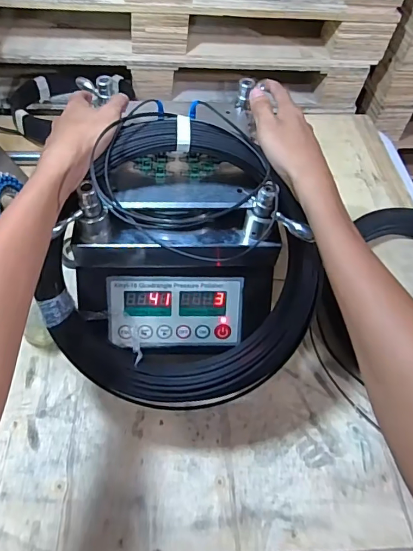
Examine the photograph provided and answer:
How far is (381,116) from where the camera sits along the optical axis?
107.1 centimetres

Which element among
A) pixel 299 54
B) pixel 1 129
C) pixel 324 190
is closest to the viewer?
pixel 324 190

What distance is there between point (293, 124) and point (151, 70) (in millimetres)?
642

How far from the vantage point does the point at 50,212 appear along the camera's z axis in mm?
339

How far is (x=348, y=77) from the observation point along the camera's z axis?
38.38 inches

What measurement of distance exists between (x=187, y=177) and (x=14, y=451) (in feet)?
1.30

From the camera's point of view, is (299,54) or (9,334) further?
(299,54)

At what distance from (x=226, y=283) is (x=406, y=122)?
2.898 ft

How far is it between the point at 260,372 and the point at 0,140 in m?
0.69

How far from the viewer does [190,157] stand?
457 mm

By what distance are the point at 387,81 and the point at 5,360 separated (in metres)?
1.05

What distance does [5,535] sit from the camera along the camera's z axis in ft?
1.73

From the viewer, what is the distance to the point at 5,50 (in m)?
0.84

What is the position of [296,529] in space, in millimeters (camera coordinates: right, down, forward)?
(99, 274, 564)

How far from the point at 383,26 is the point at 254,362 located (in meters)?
0.80

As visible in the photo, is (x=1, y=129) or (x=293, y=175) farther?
(x=1, y=129)

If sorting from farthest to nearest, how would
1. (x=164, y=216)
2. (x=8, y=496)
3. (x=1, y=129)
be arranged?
(x=1, y=129)
(x=8, y=496)
(x=164, y=216)

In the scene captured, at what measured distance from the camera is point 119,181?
44.0cm

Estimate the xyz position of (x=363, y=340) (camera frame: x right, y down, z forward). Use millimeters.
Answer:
(115, 43, 343)

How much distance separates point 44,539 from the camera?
53.1 centimetres

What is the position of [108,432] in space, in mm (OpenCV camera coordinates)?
(-125, 188, 591)

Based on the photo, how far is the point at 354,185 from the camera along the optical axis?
0.83 metres

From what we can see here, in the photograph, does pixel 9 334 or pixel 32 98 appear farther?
pixel 32 98
